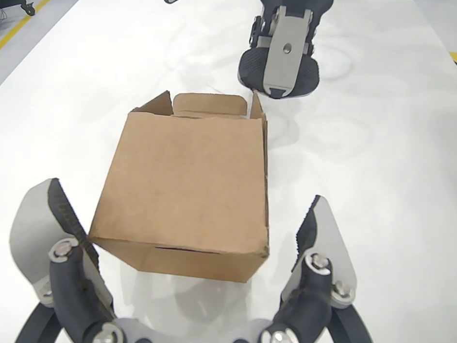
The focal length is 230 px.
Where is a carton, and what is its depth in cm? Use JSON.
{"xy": [190, 189], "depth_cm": 11.2}
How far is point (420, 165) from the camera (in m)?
0.20
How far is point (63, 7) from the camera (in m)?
1.87
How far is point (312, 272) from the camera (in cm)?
7.9
